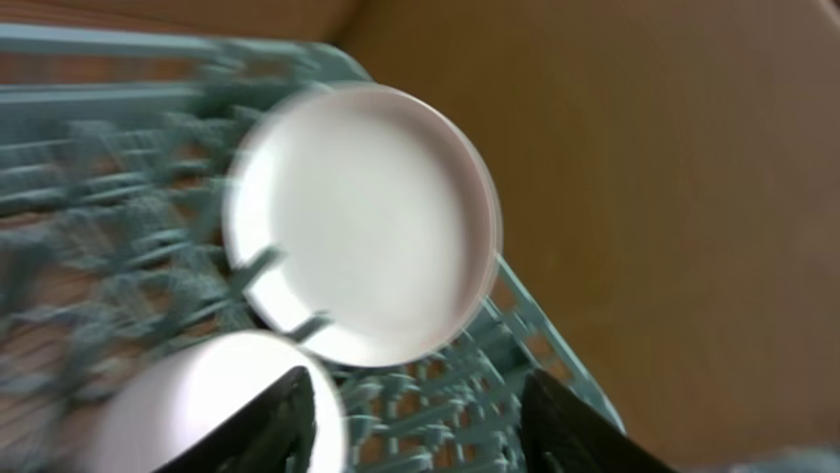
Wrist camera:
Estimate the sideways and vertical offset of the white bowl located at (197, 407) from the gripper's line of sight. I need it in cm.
9.5 left and 7.3 down
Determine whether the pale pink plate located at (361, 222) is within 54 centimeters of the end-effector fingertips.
Yes
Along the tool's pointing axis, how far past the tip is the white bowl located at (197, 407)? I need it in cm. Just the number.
6.3
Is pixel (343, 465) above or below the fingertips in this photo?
Below
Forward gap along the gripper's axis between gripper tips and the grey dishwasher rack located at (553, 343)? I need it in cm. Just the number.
26.4
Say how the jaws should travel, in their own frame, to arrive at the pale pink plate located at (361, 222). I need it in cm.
4.4 left, 5.9 down and 23.6 forward
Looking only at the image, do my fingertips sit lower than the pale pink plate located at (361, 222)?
Yes
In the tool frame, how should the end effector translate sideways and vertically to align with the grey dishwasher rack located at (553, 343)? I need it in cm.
13.2 right and 19.9 down
